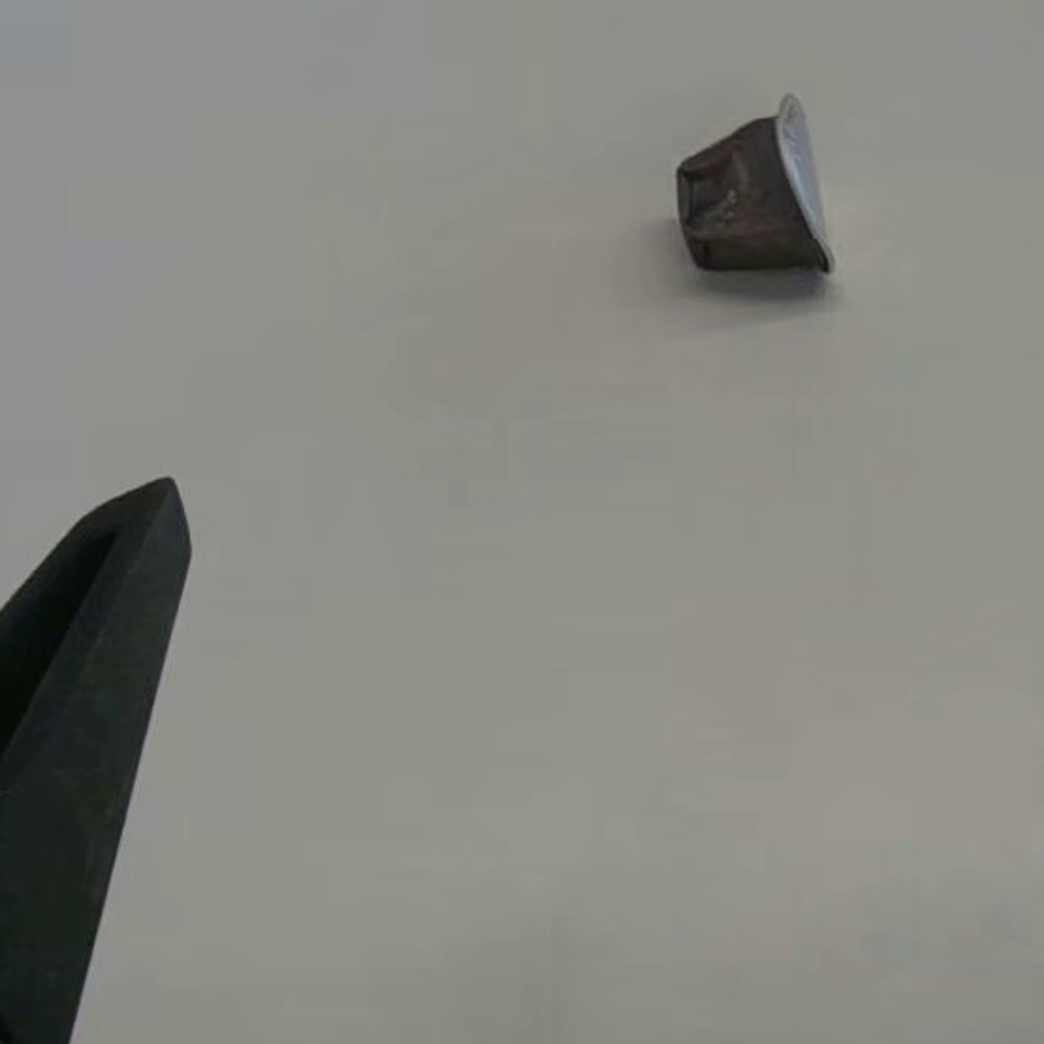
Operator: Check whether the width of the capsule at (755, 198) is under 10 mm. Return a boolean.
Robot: false
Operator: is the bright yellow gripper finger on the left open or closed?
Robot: It's not yellow, it's a dark, nearly black finger; only one is visible, so can't tell if it's open.
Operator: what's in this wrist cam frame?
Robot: A dark, slightly dented coffee capsule with a silvery lid lies on its side on a plain grey surface, with a dark gripper finger at the left edge.
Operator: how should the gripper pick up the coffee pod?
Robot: Grip it lightly around the body, since the thin shell can crush and the lid could get punctured.
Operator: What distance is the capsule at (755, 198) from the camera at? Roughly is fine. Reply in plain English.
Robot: It's about 236 mm away.
